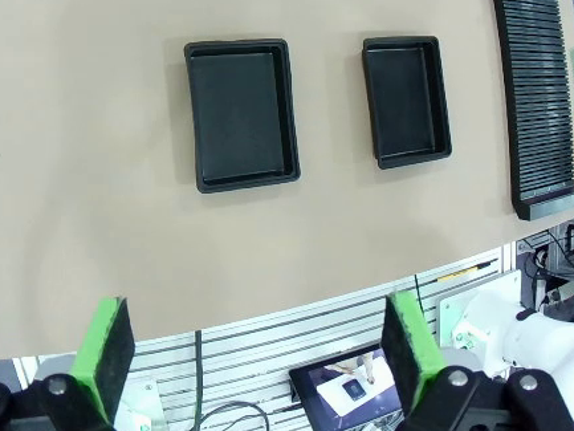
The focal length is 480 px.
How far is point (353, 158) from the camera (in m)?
0.689
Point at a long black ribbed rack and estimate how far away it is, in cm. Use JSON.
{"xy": [544, 188], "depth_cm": 78.8}
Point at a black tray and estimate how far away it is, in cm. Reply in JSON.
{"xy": [240, 86], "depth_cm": 63.2}
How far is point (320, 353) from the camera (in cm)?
84.0
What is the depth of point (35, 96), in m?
0.555
